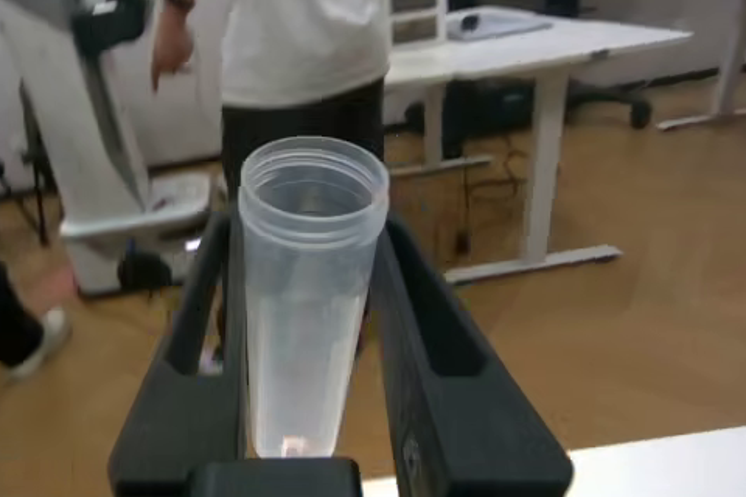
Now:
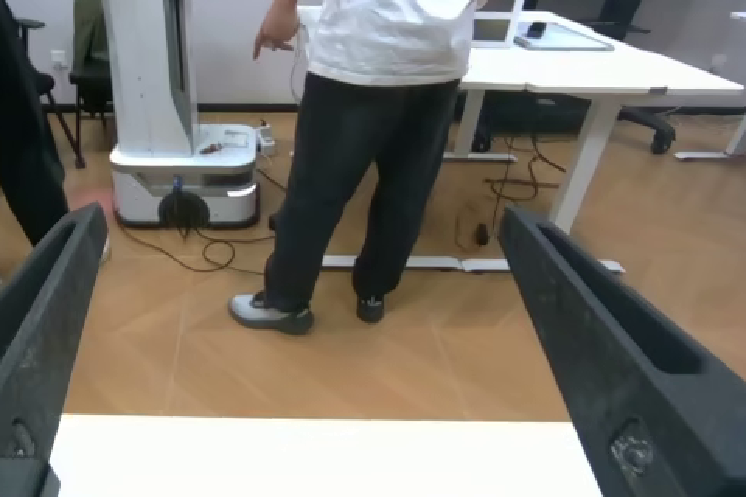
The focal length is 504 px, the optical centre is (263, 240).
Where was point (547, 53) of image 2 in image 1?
[482, 42]
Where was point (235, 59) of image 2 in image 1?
[185, 116]
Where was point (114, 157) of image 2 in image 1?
[64, 230]
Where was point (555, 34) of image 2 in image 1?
[490, 24]
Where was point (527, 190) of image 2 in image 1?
[506, 188]
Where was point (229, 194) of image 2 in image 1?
[187, 246]
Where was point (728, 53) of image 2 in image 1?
[686, 16]
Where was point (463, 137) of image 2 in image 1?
[431, 147]
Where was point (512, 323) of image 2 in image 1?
[505, 333]
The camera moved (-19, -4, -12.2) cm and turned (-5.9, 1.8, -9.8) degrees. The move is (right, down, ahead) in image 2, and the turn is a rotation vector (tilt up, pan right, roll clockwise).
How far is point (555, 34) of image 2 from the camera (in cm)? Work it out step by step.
In image 1: (490, 24)
Lens distortion: small
Corrected for the turn = (490, 24) rotated by (5.9, -1.8, 9.8) degrees = (520, 6)
Shift in x = 520 - 555 = -35 px
Pixels from centre = 520 - 263 = 257 px
Depth = (focal length * move right - pixels from centre * move ahead) / shift = (504 * (-19) - 257 * (-12.2)) / (-35) = (-9576 - (-3135.4)) / (-35) = -6440.6 / (-35) = 184.0 cm
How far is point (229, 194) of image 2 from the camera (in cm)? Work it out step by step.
In image 1: (187, 246)
Lens distortion: small
Corrected for the turn = (187, 246) rotated by (5.9, -1.8, 9.8) degrees = (175, 180)
Shift in x = 175 - 229 = -54 px
Pixels from centre = 175 - 263 = -88 px
Depth = (focal length * move right - pixels from centre * move ahead) / shift = (504 * (-19) - (-88) * (-12.2)) / (-54) = (-9576 - 1073.6) / (-54) = -10649.6 / (-54) = 197.2 cm
